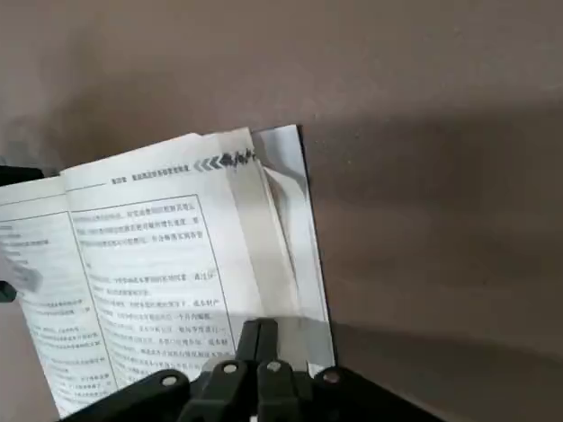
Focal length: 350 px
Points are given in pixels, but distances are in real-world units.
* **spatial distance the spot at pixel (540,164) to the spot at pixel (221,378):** 108 mm.
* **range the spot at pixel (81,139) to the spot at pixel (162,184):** 109 mm.
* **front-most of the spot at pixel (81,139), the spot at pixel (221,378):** The spot at pixel (221,378).
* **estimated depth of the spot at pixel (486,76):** 96 mm.
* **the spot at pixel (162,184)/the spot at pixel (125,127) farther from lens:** The spot at pixel (125,127).
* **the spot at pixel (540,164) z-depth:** 93 mm.
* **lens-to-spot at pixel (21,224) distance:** 224 mm.
